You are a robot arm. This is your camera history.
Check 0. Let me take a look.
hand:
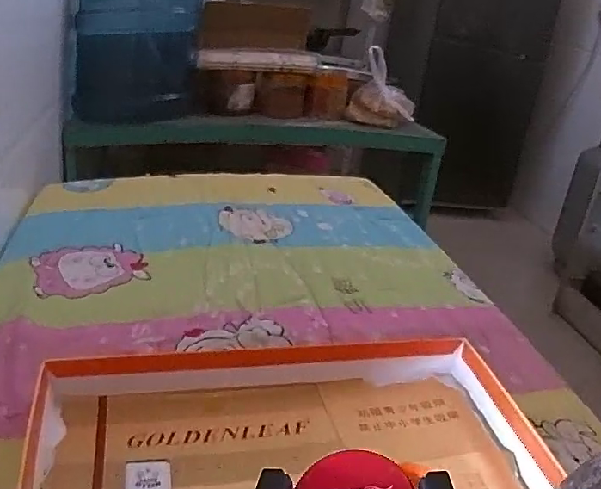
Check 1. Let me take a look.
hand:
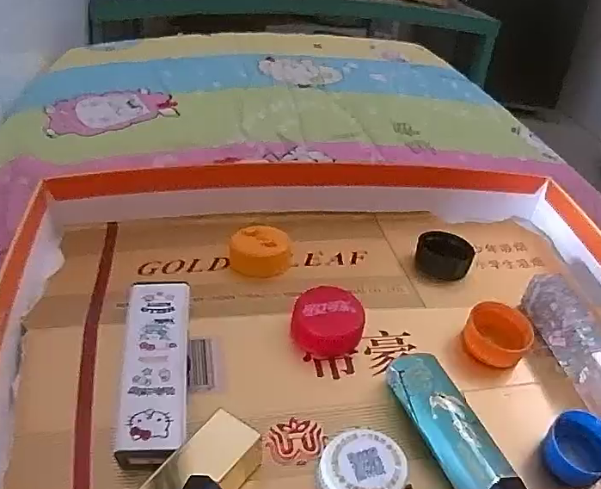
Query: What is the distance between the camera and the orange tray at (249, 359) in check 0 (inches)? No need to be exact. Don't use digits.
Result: Fourteen inches.
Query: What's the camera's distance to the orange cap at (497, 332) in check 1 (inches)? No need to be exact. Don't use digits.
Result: Nine inches.
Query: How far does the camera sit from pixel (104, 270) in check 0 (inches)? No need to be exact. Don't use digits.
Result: Nineteen inches.
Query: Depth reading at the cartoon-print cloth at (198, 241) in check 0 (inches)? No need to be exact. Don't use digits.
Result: Twenty-two inches.
